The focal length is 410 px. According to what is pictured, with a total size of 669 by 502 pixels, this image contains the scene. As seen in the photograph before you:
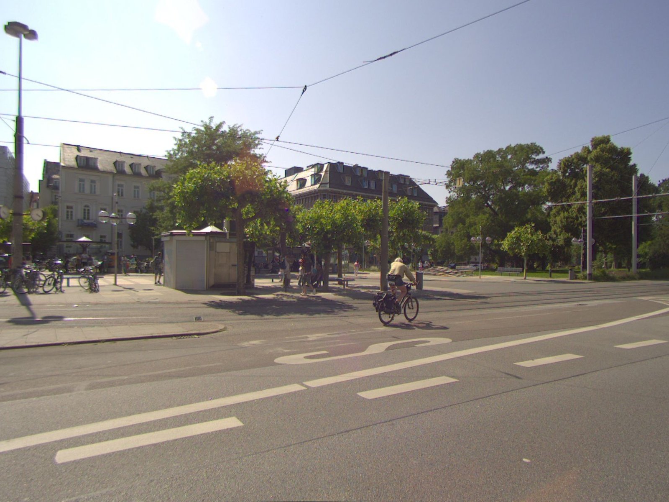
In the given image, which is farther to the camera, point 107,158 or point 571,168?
point 107,158

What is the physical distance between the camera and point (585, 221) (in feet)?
128

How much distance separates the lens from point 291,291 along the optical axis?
20.1 m

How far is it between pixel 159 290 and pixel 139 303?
402 cm

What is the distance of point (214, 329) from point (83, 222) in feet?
196

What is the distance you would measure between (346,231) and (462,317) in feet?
31.3

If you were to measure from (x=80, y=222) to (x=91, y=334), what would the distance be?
2313 inches

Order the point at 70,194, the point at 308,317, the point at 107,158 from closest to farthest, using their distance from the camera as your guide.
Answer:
the point at 308,317 → the point at 70,194 → the point at 107,158

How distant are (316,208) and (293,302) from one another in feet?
37.7

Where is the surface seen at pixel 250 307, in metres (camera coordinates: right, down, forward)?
(-2.94, 1.90, 14.23)

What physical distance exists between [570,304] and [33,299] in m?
20.1

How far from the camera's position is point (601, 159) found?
47.4 meters

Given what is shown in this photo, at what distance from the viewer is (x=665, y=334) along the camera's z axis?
934 cm

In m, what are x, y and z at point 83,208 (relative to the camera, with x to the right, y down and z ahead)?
(-37.31, -5.99, 59.18)

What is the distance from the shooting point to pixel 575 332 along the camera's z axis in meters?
9.44

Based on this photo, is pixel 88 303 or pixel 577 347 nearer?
pixel 577 347

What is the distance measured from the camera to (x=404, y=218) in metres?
23.1

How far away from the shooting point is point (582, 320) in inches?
456

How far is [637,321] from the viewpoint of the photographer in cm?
1154

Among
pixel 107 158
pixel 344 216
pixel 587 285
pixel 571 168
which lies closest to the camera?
pixel 344 216

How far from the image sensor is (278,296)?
17378 millimetres

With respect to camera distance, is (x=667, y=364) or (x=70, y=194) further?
(x=70, y=194)

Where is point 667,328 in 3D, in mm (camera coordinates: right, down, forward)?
(7924, 1784, 10291)
